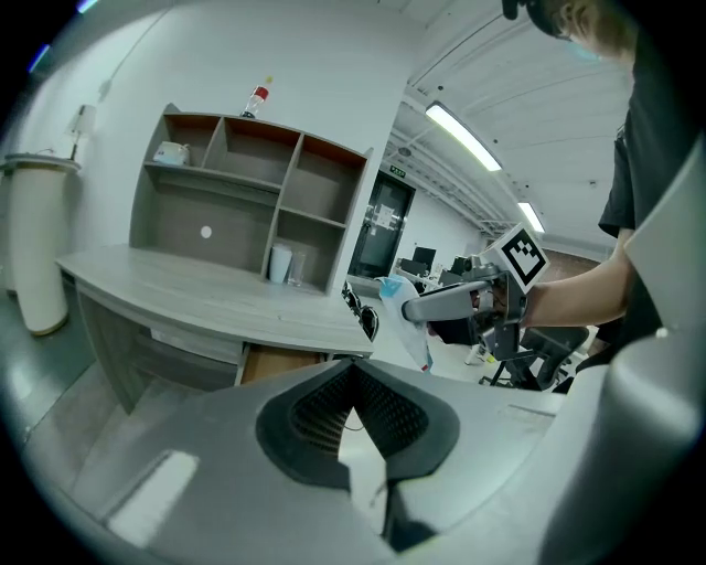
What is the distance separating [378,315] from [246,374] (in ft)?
8.212

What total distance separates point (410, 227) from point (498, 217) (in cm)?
242.6

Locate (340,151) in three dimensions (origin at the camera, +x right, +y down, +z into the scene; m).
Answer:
(-0.047, -0.484, 0.540)

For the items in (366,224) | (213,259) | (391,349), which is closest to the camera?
(213,259)

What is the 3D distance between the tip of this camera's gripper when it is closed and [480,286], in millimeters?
149

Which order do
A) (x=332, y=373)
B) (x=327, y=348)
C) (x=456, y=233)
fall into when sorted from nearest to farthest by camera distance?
(x=332, y=373) < (x=327, y=348) < (x=456, y=233)

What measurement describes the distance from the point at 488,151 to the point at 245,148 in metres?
2.358

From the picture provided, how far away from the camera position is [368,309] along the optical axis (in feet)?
5.445

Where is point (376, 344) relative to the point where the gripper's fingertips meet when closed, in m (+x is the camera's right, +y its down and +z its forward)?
(0.254, 0.666, 1.630)

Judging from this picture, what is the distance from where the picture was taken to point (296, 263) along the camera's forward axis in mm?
636

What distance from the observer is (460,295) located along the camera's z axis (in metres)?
0.162

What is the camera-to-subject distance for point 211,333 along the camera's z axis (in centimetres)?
25.4

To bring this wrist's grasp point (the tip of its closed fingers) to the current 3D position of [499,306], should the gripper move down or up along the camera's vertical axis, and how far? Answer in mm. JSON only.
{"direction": "up", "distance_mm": 22}

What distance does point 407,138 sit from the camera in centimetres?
203.7

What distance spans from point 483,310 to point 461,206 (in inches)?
187.98

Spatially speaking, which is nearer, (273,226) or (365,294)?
(273,226)

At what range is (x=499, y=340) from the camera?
156 mm

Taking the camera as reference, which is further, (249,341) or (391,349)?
(391,349)

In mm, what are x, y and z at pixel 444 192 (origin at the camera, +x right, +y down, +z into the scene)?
(2177, -2074, 3427)

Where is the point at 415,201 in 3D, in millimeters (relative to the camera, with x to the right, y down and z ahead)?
(1500, -1872, 3649)

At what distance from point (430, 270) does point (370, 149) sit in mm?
2933

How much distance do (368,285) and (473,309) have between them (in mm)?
3523

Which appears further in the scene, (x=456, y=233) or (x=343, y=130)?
(x=456, y=233)

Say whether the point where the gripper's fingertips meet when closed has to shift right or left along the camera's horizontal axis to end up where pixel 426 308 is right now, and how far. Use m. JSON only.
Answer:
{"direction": "right", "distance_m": 0.074}

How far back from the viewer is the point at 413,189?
11.562 ft

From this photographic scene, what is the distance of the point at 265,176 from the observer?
1.843 feet

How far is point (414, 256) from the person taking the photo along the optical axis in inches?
137.70
